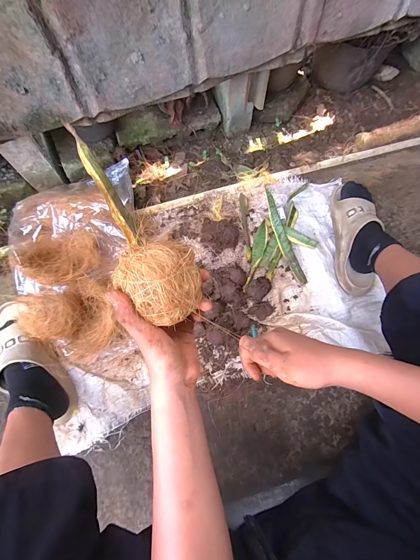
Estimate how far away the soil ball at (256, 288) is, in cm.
68.6
